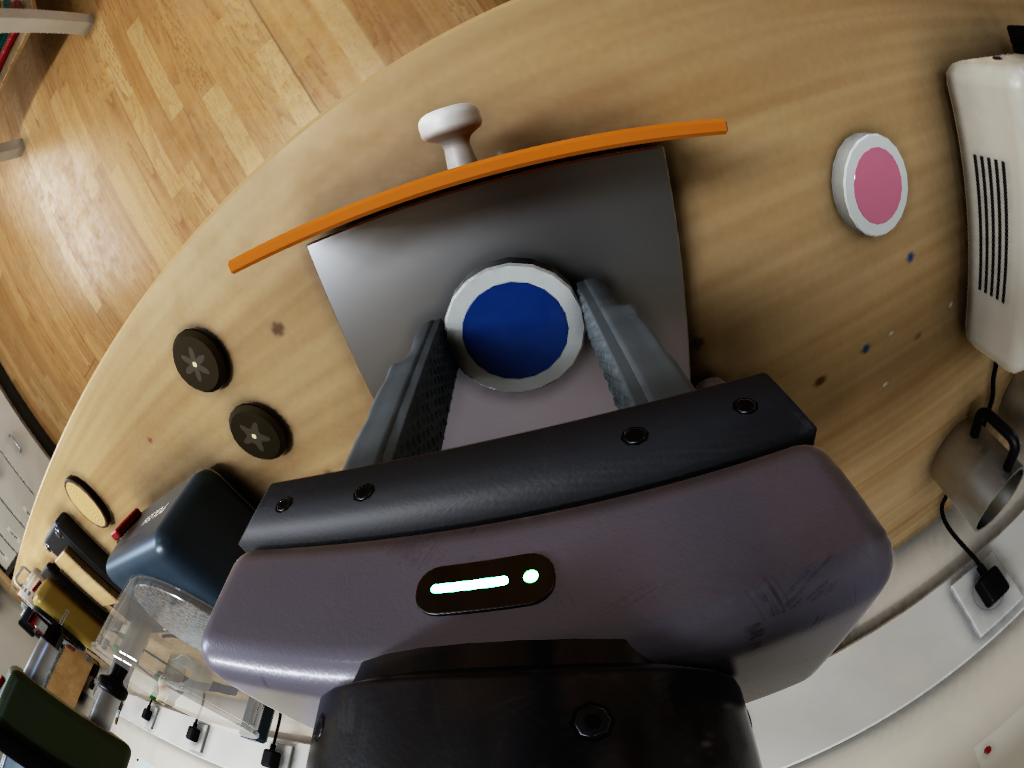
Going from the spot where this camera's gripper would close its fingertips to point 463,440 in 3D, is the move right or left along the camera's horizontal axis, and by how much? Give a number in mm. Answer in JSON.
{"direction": "left", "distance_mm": 28}

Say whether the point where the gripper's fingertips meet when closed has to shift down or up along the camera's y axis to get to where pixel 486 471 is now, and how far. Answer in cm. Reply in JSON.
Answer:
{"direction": "down", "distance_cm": 4.1}

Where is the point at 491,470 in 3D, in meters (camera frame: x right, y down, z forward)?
(-0.004, 0.015, 0.071)

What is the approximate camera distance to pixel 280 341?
0.688 feet

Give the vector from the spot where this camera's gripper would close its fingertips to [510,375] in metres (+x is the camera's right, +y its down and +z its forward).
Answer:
(-0.002, 0.023, 0.001)

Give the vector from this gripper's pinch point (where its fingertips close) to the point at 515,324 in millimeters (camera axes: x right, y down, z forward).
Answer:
(0, 2, -11)

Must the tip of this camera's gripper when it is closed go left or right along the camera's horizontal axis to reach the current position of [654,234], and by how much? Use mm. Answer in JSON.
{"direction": "right", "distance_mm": 61}

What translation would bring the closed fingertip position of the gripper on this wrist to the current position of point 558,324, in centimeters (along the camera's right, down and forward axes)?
(1.8, 0.2, -1.1)

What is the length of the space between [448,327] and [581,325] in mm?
55

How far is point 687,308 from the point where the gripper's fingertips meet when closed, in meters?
0.093

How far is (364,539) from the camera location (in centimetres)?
6.6

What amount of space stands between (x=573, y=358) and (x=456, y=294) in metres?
0.057

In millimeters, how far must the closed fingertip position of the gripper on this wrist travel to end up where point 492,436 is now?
69

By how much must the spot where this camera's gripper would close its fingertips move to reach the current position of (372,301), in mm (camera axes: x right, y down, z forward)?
(-66, -12, 1)

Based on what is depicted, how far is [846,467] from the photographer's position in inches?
10.64

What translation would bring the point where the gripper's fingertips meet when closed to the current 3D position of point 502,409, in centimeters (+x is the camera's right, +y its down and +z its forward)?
(-0.6, 3.9, 3.2)

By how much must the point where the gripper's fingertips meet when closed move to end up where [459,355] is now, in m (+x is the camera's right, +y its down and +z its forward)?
(-0.024, 0.014, -0.004)

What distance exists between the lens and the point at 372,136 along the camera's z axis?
159 millimetres

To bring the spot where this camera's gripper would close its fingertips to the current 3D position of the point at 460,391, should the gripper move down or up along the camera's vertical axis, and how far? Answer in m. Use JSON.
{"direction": "down", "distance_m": 0.030}

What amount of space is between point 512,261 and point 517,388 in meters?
0.057
